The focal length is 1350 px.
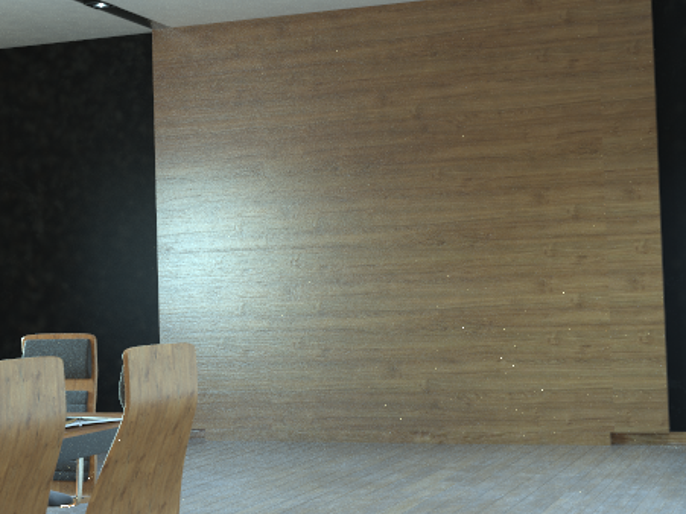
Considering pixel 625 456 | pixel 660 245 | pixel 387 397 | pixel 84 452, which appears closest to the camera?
pixel 84 452

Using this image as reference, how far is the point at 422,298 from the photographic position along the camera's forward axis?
11303 millimetres

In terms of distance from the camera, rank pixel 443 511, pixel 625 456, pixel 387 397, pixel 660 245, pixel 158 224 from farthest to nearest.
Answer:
pixel 158 224, pixel 387 397, pixel 660 245, pixel 625 456, pixel 443 511

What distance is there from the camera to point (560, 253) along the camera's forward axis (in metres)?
10.9

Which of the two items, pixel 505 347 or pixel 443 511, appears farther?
pixel 505 347

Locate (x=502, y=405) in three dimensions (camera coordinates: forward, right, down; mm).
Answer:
(11069, 1303, 1211)

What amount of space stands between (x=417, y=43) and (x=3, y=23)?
3.62 metres

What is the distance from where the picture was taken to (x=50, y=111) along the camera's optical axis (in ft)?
41.5

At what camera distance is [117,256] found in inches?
487

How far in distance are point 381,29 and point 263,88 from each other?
1.17 meters

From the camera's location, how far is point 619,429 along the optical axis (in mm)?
10756

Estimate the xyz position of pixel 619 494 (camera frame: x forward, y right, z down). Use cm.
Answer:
(822, 167, 144)

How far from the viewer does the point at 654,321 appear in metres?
10.7

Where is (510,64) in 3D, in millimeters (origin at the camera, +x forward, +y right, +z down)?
(11085, 1374, -1582)

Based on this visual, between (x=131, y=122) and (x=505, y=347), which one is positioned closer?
(x=505, y=347)

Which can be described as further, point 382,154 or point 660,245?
point 382,154

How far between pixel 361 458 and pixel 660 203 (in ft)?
10.3

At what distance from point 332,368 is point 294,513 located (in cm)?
374

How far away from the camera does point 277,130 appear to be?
11.8 m

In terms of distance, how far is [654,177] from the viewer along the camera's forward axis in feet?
35.1

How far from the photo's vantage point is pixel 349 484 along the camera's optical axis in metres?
8.98

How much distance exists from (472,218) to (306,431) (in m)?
2.32

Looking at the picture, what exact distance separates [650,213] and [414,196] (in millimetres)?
1941
